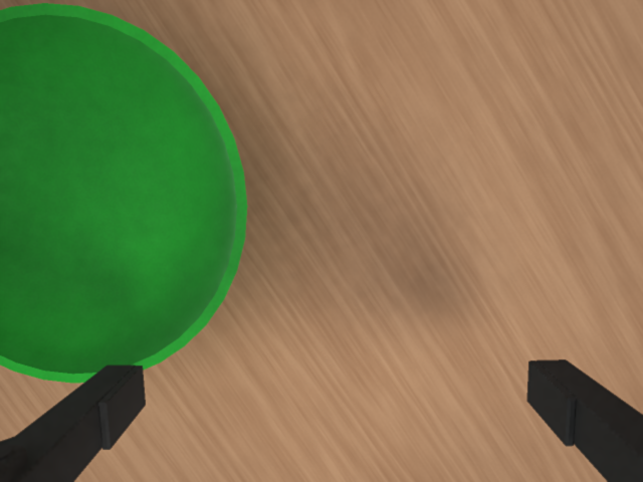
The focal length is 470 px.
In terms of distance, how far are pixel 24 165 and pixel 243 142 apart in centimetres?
7.5

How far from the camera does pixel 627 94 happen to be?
0.492 ft

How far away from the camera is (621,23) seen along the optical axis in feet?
0.48

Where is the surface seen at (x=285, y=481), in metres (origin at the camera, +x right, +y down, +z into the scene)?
(-0.013, 0.090, 0.176)

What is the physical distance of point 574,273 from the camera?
159mm

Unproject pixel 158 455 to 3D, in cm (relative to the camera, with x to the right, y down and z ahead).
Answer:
(-6.2, 8.1, 17.8)

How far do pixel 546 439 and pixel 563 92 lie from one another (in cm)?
12.0

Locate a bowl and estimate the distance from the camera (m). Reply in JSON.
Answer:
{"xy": [108, 196], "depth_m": 0.160}

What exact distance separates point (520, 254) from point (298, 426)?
3.93 inches

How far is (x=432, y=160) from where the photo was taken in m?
0.16

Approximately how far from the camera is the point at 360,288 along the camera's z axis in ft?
0.54

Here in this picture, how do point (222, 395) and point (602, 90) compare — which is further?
point (222, 395)

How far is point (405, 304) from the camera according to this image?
6.45 inches

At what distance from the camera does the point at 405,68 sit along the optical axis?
0.15 m

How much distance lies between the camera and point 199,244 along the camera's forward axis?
156mm

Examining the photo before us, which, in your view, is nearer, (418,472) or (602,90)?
(602,90)
